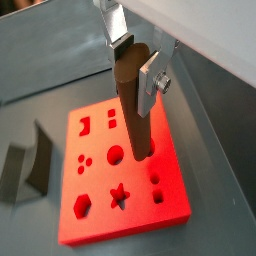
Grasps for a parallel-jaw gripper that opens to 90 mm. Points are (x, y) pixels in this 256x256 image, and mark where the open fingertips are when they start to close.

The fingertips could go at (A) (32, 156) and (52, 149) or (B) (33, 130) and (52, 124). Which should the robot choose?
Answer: A

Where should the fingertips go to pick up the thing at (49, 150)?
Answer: [[31, 157], [53, 147]]

